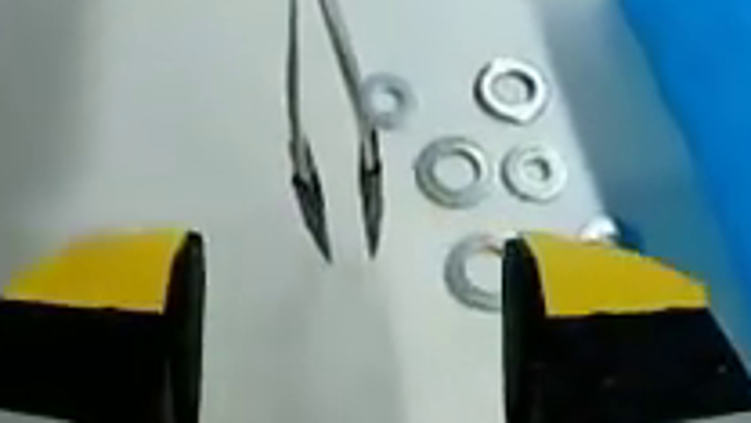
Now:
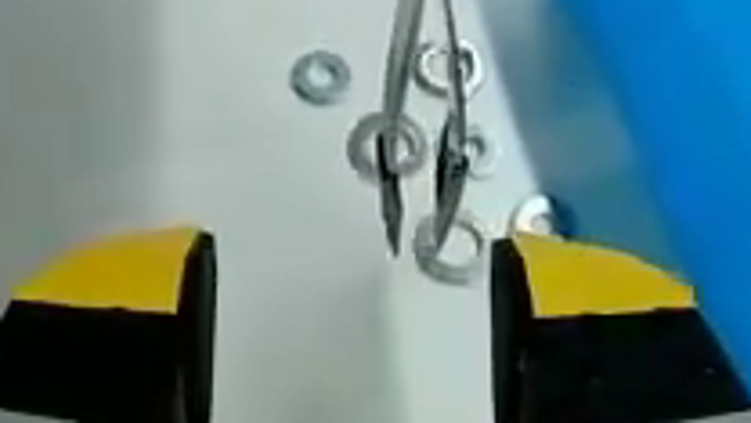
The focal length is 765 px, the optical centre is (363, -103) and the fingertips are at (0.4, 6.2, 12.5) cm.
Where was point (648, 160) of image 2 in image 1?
[709, 181]
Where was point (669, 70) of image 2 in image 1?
[736, 94]
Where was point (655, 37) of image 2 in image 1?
[714, 60]
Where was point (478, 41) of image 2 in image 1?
[538, 63]
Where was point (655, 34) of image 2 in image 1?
[714, 56]
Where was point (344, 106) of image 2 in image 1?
[408, 130]
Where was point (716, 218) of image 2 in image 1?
out of view
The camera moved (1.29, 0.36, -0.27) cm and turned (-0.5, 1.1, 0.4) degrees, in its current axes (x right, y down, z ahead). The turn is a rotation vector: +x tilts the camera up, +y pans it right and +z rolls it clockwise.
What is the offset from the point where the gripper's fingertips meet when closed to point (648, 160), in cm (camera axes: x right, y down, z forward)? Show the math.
Same point in image 1: (709, 181)
Lens distortion: too large to triangulate
Depth ≈ 17.4 cm
Right of the camera ≈ 7.1 cm
Down from the camera ≈ 6.6 cm
From the fingertips = (right, down, depth) - fingertips = (7.1, 6.6, 17.4) - (0.4, 6.2, 12.5) = (6.7, 0.4, 4.9) cm
Would the fingertips close on that exact spot? no
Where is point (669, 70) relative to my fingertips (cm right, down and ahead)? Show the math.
Same point in image 1: (736, 94)
Lens distortion: too large to triangulate
Depth ≈ 16.3 cm
Right of the camera ≈ 7.1 cm
Down from the camera ≈ 4.0 cm
From the fingertips = (right, down, depth) - fingertips = (7.1, 4.0, 16.3) - (0.4, 6.2, 12.5) = (6.7, -2.2, 3.8) cm
Would the fingertips close on that exact spot? no
